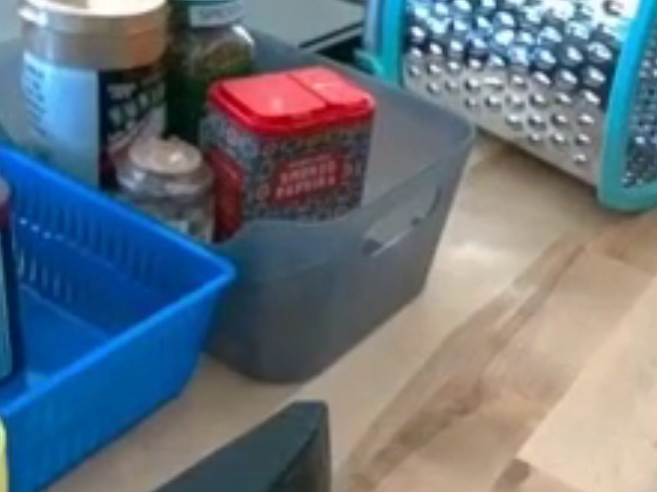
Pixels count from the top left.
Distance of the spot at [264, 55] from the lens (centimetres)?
Around 48.6 cm.
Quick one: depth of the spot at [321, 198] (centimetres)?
Its depth is about 44.8 cm.
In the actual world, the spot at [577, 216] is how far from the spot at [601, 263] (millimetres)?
About 49 mm.
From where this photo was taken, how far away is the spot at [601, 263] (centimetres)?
It's about 50.0 cm away.
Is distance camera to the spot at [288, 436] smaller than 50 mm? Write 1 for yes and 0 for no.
0
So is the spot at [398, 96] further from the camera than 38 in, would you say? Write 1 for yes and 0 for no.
0
